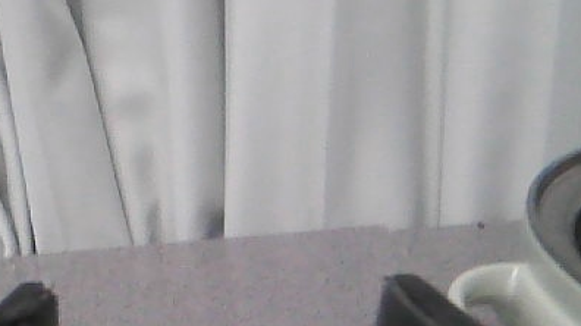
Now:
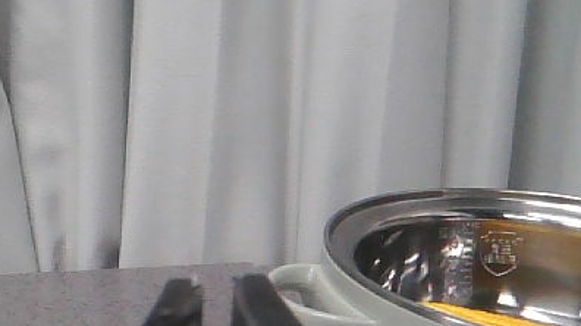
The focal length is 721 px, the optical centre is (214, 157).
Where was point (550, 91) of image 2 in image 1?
out of view
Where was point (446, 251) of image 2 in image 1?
out of view
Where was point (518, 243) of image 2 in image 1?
out of view
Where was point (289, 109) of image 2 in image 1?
[432, 31]
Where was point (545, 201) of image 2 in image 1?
out of view
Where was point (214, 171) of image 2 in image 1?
[338, 116]
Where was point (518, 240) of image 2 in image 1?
out of view
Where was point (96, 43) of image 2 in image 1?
out of view
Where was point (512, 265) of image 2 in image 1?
out of view
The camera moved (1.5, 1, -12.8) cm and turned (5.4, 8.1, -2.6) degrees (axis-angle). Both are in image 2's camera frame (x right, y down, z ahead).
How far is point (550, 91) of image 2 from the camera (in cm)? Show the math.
In image 1: out of view, so can't triangulate
Depth ~ 73.9 cm
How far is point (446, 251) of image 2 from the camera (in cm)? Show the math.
In image 1: out of view, so can't triangulate
Depth ~ 47.5 cm
